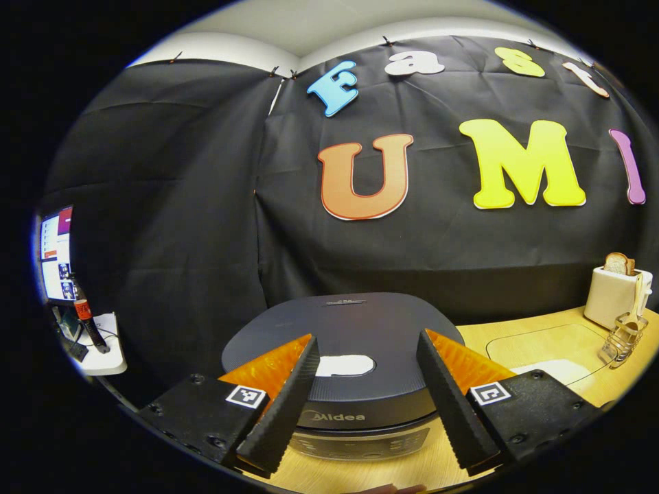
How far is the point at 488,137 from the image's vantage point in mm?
349

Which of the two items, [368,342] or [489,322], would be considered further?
[489,322]

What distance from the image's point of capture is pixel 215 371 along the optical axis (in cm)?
57.6

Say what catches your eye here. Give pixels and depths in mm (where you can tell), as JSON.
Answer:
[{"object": "white button", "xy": [344, 365], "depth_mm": 135}, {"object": "lit screen", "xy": [57, 254]}, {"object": "rice cooker", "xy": [345, 329], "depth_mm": 190}]

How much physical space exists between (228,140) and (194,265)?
50.6 cm

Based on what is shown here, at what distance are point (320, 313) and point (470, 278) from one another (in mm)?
370

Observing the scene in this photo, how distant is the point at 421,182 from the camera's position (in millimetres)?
461

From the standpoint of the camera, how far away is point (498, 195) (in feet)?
1.184

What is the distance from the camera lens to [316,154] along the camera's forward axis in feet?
2.072

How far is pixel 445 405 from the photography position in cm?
6.4

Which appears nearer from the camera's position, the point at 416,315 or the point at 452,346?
the point at 452,346

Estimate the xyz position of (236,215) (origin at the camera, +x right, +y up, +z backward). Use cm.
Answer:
(-31.9, 12.0, -68.4)

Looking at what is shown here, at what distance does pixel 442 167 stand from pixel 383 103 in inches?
12.79

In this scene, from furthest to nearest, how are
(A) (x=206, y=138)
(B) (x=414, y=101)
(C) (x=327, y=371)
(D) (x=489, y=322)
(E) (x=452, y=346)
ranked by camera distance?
(A) (x=206, y=138) → (B) (x=414, y=101) → (D) (x=489, y=322) → (C) (x=327, y=371) → (E) (x=452, y=346)

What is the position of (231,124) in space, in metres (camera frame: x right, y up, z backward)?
(-0.411, 0.527, -0.654)

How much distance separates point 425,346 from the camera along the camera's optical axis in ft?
0.388

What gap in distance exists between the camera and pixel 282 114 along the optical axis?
0.728m

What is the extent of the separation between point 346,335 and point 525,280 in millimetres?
457
